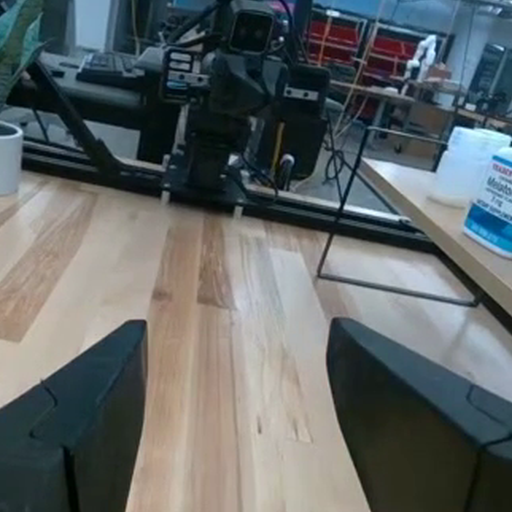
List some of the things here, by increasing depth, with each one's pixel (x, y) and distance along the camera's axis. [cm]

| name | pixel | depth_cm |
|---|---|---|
| white supplement bottle | [460, 172] | 43.9 |
| black keyboard | [107, 69] | 144.3 |

